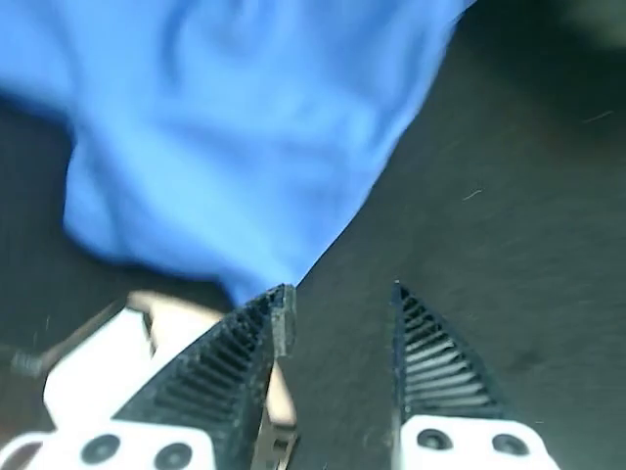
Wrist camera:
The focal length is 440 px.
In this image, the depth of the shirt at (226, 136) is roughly 8.3 inches.
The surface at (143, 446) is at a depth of 2.8 inches.
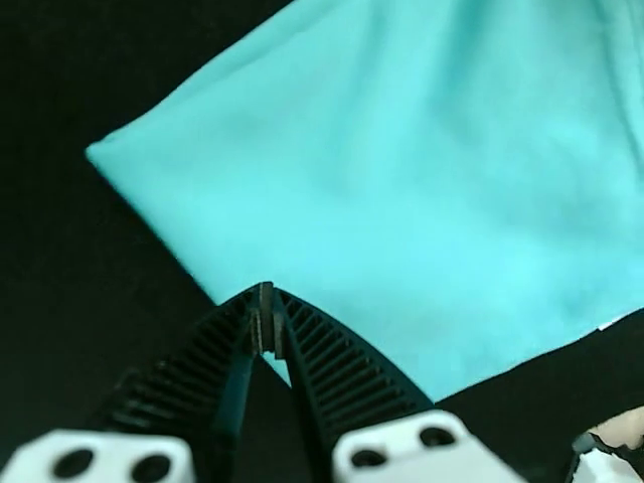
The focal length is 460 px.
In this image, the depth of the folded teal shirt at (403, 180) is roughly 7.1 inches.
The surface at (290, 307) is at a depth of 4.9 inches.
